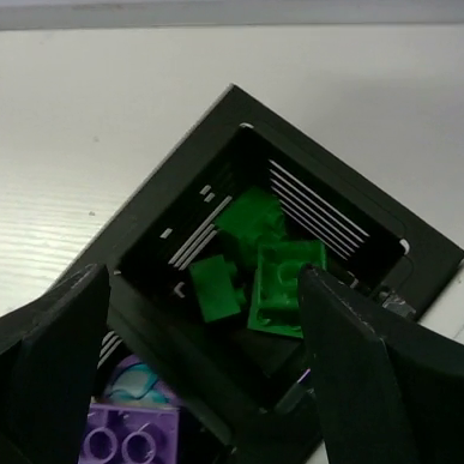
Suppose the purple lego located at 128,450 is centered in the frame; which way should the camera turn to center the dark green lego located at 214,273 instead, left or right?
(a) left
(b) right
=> b
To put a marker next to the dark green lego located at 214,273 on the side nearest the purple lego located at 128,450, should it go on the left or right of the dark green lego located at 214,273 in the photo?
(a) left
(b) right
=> a
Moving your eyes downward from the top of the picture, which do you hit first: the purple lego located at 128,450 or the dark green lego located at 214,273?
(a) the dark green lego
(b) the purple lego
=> a
